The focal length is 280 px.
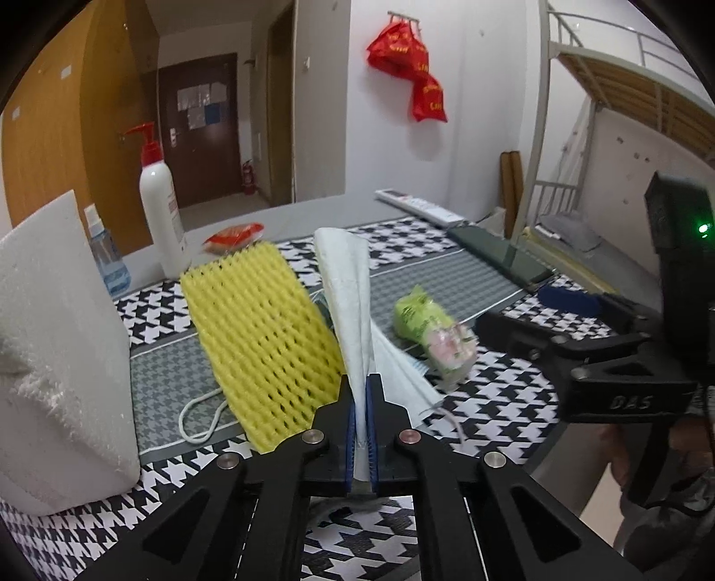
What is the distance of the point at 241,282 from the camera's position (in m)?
0.149

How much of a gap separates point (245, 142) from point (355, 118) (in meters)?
2.650

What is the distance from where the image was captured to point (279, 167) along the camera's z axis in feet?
7.737

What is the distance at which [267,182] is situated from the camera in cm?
263.2

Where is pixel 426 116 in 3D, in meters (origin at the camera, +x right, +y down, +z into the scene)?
(0.350, -1.023, 1.158)

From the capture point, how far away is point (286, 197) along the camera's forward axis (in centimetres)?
257.2

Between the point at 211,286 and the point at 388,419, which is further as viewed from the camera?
the point at 211,286

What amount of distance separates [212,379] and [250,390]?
0.085m

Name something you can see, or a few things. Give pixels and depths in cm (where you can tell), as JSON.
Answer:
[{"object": "white foam block", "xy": [58, 348]}, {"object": "white face mask", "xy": [351, 308], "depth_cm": 12.4}, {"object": "yellow foam net sleeve", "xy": [264, 340]}]

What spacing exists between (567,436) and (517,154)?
7.686 ft

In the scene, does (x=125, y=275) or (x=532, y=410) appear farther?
(x=125, y=275)

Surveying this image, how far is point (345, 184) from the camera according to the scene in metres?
1.284

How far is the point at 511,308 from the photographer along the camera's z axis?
261mm

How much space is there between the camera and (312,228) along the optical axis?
0.395 metres

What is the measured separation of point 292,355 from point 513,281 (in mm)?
281

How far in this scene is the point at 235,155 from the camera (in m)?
2.923

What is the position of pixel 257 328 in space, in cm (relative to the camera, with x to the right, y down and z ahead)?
(-5.4, 0.9, 13.9)
